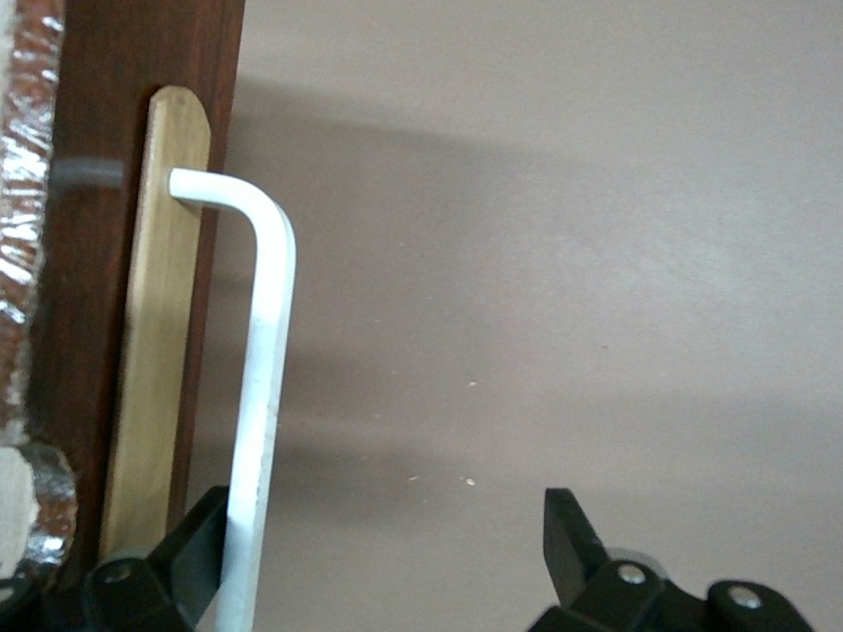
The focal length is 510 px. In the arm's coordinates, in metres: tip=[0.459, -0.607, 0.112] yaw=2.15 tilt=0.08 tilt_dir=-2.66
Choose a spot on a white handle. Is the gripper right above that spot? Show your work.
White handle: at (212, 190)
Where the gripper would land: (405, 432)
Error right in the image ≈ -0.043 m
Error up in the image ≈ 0.096 m
Image right, in the arm's axes = (cos(yaw), sin(yaw)) = (cos(2.15), sin(2.15)) = (-0.547, 0.837)
Image up, in the arm's axes = (-sin(yaw), cos(yaw)) = (-0.837, -0.547)
Move = error right × image right + error up × image up = -0.043 × (-0.547, 0.837) + 0.096 × (-0.837, -0.547) = (-0.057, -0.089) m
Goal = tip + move = (0.459, -0.607) + (-0.057, -0.089) = (0.402, -0.696) m
Length of the move = √((-0.057)² + (-0.089)²) = 0.106 m
Lined up (within 0.02 m)? 0.106 ≥ 0.02, so no
